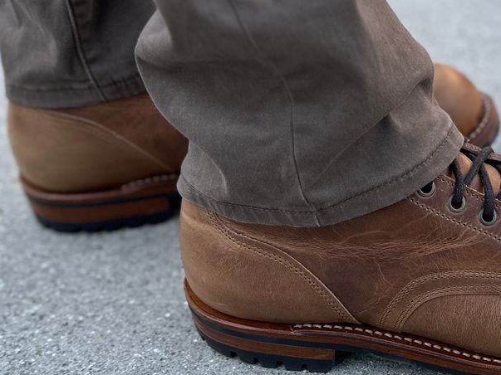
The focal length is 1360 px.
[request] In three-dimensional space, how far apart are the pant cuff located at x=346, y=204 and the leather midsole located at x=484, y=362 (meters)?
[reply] 0.119
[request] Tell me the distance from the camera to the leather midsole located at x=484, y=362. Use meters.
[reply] 0.735
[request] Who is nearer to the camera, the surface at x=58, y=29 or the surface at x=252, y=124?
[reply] surface at x=252, y=124
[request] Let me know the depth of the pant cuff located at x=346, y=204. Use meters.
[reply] 0.697
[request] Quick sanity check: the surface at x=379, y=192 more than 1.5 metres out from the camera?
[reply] No.
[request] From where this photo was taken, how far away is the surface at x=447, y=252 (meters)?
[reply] 0.719
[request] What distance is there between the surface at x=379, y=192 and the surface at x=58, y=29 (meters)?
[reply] 0.225
